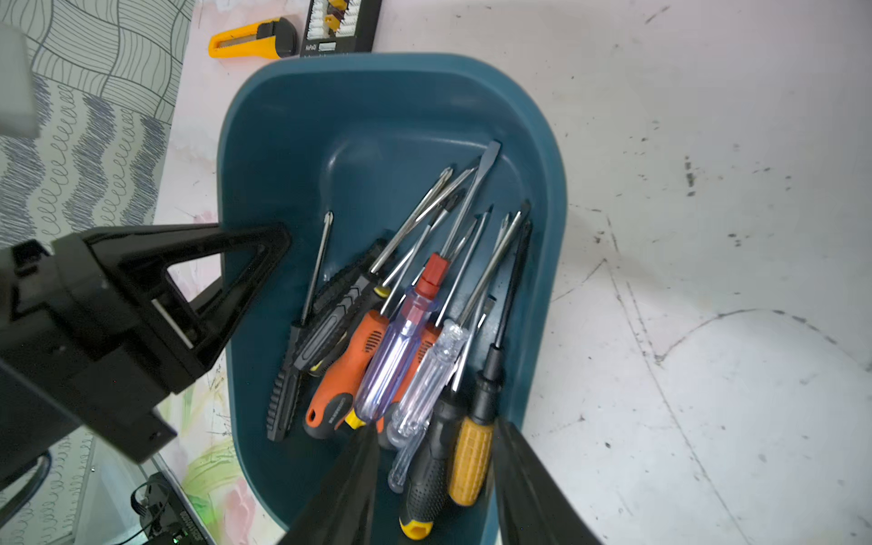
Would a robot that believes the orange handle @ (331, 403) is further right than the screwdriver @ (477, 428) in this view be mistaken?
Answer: yes
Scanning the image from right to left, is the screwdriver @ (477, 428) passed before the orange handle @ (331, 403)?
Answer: yes
